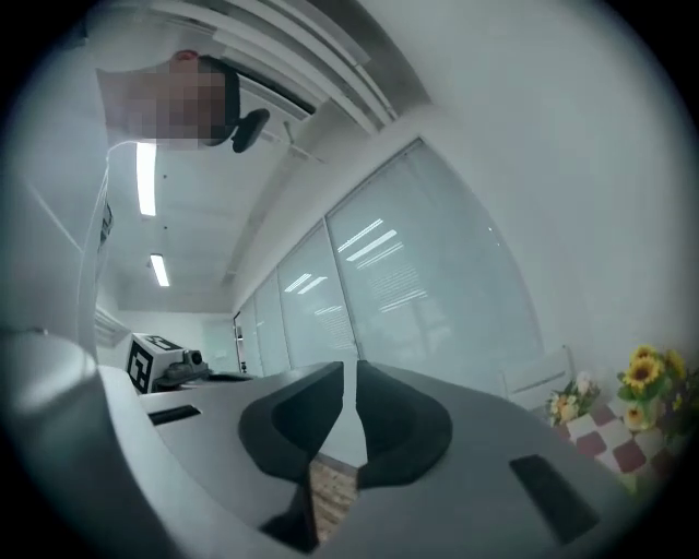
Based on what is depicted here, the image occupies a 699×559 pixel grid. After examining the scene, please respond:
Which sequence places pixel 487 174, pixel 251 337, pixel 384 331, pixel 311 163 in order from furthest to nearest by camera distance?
pixel 251 337 → pixel 311 163 → pixel 384 331 → pixel 487 174

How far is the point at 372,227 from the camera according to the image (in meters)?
1.117

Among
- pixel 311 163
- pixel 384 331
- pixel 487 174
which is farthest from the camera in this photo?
pixel 311 163

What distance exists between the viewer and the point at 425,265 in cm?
87.8

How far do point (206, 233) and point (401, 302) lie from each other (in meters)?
2.704

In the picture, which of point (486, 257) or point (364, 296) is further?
point (364, 296)

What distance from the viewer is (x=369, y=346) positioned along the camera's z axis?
1080 mm

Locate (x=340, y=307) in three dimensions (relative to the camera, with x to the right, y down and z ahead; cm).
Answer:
(-8.3, 22.2, 125.0)

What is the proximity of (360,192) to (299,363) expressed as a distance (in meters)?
1.668

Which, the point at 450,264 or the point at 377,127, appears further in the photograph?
the point at 377,127

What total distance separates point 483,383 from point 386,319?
0.657 meters

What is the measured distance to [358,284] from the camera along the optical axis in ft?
3.830

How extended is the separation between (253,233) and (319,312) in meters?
1.906

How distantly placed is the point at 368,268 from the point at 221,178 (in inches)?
75.35

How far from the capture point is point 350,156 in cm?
126.0

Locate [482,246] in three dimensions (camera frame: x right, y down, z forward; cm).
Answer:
(64.6, -15.9, 68.2)

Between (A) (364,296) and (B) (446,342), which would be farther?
(A) (364,296)

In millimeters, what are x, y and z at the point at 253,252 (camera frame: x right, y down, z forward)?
(-1526, -403, 2363)

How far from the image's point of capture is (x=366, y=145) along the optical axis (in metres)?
1.156

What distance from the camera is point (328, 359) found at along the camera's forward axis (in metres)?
1.290

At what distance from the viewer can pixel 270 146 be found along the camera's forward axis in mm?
1336

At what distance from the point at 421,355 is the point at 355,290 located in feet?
1.985

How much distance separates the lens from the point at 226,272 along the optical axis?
9.079 ft
